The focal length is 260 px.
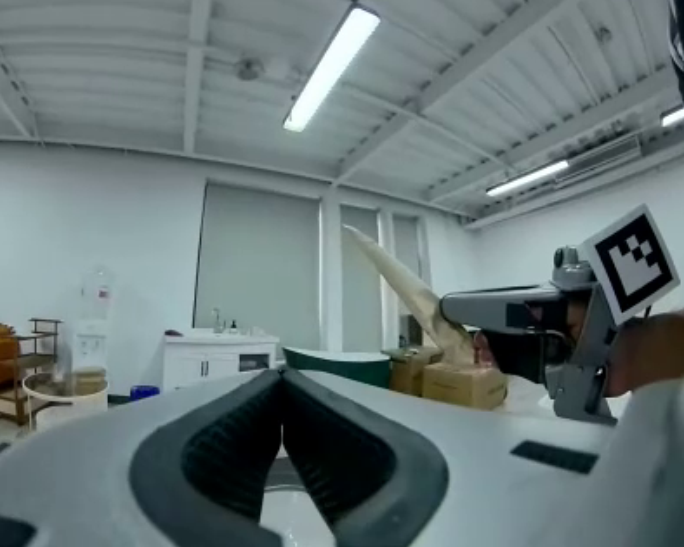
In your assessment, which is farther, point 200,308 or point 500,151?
point 500,151

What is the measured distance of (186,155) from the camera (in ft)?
7.803

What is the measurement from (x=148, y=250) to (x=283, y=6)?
2570 mm

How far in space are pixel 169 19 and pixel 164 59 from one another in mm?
390

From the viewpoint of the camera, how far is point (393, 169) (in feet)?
11.721

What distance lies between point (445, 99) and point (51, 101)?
3.831 meters

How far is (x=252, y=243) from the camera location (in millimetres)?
3001

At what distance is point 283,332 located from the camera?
121.65 inches

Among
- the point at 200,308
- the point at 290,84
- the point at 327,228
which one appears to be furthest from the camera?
the point at 327,228

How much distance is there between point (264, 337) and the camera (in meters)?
2.365

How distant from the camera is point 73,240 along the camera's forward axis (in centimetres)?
180.7

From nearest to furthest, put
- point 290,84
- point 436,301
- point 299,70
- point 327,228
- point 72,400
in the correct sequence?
point 436,301 < point 72,400 < point 299,70 < point 290,84 < point 327,228

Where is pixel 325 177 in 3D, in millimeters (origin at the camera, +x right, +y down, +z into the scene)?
(-187, -1254, 3322)

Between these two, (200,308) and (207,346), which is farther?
(200,308)

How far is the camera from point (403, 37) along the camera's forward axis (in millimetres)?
1522

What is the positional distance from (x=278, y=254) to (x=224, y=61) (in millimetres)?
2193

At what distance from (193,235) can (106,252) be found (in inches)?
38.45

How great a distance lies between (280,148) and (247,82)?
109.6cm

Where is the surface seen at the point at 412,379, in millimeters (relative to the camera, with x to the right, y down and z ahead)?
(805, 1176, 2926)

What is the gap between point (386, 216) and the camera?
13.611ft

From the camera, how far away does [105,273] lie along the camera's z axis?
1722 millimetres

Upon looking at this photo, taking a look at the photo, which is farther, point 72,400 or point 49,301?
point 49,301

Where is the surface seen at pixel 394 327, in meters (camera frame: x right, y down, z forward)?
(0.788, 0.793, 3.958)
